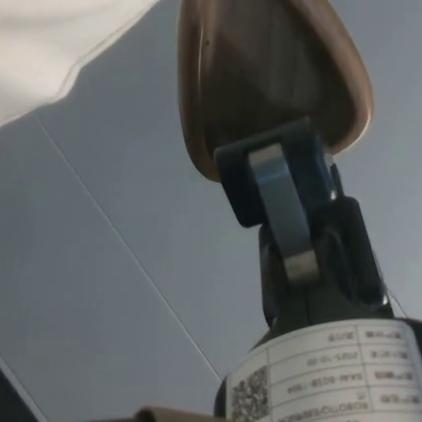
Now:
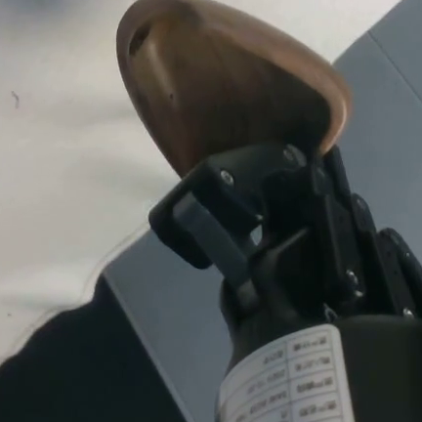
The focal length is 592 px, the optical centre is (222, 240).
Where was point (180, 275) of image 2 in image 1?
out of view
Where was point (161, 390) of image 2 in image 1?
out of view
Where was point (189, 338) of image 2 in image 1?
out of view
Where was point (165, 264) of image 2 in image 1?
out of view
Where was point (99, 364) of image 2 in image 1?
out of view
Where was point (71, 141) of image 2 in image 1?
out of view
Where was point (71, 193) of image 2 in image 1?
out of view
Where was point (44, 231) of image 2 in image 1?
out of view
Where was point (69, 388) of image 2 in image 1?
out of view
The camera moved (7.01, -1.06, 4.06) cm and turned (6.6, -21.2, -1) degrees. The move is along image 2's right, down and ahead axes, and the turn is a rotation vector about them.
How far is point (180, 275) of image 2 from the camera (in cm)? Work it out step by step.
In image 1: out of view, so can't triangulate
Depth ~ 139.6 cm
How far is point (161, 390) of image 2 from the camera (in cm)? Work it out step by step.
In image 1: out of view, so can't triangulate
Depth ~ 146.5 cm
